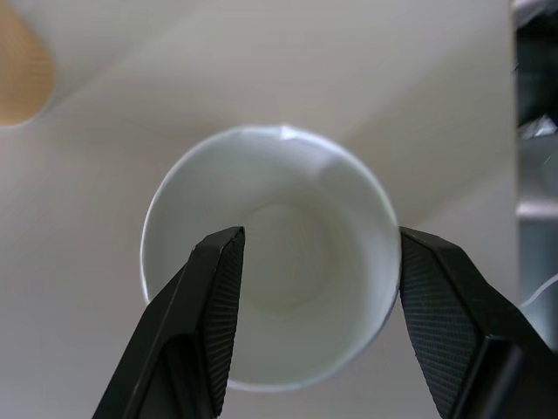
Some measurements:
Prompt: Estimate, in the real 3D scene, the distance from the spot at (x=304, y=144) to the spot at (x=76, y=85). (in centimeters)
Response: around 19 cm

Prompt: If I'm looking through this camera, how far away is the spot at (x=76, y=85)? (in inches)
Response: around 8 in

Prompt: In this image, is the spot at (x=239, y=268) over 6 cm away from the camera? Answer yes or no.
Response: yes

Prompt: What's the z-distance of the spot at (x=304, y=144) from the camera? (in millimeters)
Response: around 96 mm

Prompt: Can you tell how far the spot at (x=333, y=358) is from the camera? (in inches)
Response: around 4 in

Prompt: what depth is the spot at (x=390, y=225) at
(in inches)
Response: around 4 in

